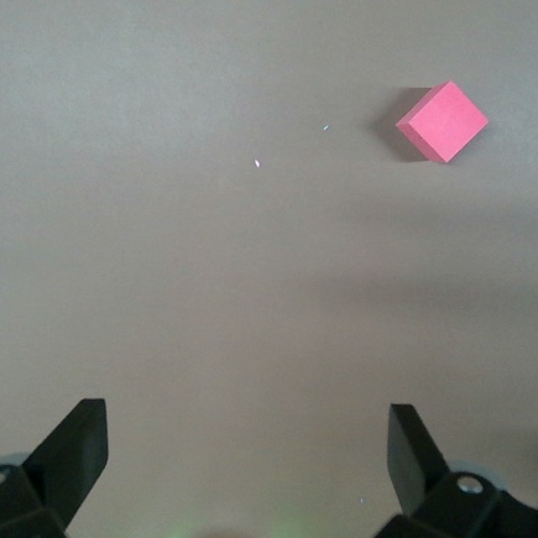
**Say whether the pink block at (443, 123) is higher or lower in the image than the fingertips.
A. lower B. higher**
B. higher

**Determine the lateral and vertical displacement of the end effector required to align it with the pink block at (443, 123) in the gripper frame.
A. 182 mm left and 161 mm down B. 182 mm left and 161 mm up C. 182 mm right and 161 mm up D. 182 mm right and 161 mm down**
C. 182 mm right and 161 mm up

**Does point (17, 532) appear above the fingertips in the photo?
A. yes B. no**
B. no

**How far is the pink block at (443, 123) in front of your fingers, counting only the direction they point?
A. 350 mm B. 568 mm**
A. 350 mm

